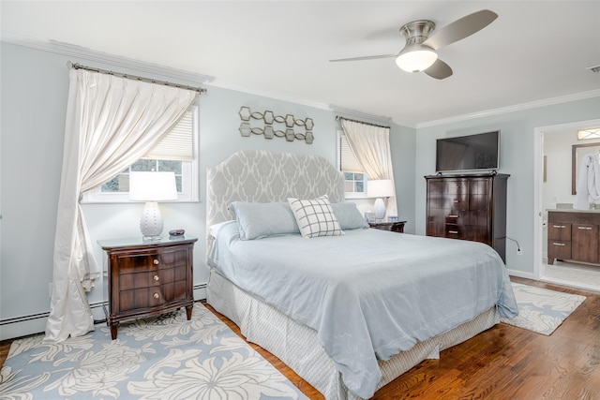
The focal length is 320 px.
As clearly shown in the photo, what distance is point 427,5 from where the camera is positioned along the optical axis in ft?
7.07

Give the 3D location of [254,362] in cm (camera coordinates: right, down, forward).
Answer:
(-32, 114, 225)

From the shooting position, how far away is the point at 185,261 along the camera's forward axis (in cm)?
293

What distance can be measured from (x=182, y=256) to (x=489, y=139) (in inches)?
180

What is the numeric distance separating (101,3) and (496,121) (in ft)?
16.8

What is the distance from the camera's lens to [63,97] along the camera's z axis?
279cm

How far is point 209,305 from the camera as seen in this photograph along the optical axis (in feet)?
11.1

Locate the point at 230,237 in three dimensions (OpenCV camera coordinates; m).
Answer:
(-0.66, 0.35, 3.02)

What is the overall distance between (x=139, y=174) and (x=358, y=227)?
93.4 inches

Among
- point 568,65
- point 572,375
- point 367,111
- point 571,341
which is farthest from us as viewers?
point 367,111

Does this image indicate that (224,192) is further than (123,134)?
Yes

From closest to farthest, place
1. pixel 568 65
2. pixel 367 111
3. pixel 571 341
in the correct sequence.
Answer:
pixel 571 341, pixel 568 65, pixel 367 111

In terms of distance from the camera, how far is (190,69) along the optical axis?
3.29 m

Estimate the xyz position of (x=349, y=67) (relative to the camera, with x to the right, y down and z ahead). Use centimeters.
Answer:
(50, -134, 323)

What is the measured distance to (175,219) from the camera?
338 cm

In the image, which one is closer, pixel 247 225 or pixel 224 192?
pixel 247 225

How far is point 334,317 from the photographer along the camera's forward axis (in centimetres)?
171

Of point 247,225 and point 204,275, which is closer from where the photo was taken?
point 247,225

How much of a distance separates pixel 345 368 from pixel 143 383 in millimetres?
1278

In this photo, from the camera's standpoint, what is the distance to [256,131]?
3922mm

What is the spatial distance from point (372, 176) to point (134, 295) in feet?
12.2

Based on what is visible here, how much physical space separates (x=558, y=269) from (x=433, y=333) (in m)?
4.37

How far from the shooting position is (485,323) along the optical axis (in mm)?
2730
